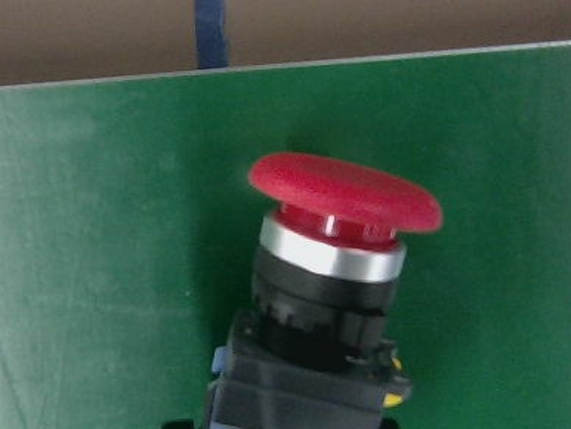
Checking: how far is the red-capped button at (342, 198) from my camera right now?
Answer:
About 13.9 cm.
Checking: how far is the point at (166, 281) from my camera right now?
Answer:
About 16.7 cm.
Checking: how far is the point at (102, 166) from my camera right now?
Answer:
About 16.3 cm.
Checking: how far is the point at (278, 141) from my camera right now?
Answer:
About 16.8 cm.
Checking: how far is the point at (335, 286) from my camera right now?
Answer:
About 14.0 cm.
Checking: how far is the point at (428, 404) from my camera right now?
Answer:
About 18.0 cm.
